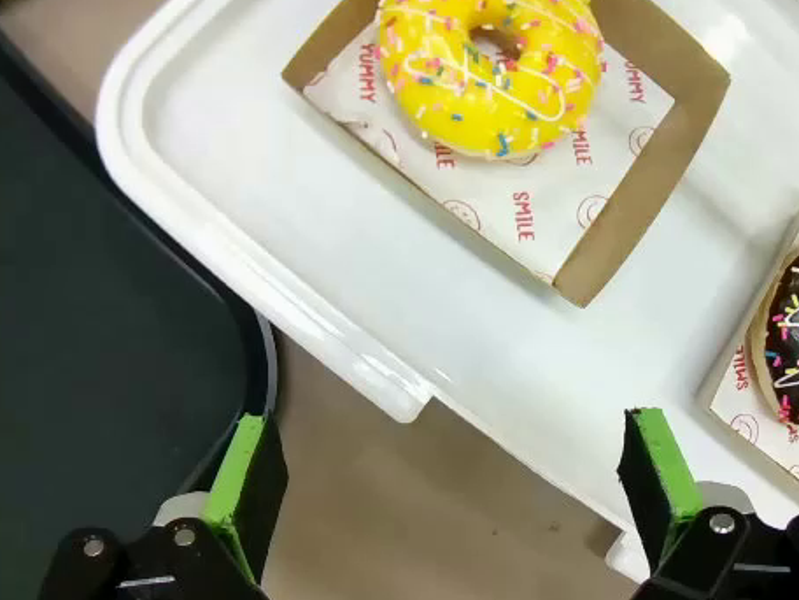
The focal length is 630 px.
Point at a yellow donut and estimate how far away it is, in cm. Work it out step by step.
Position in the image: (489, 107)
Opposite edges: (379, 44), (599, 55)
Span in the image = √((599 - 379)² + (55 - 44)²) = 220 px
Physical span ≈ 8.7 cm
Depth = focal length · physical span / span in the image = 630 · 8.7 / 220 = 24.9 cm
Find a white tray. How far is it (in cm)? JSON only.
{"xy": [314, 230], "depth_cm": 23.6}
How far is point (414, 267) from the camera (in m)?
0.244
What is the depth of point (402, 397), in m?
0.215
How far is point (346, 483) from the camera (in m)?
0.230
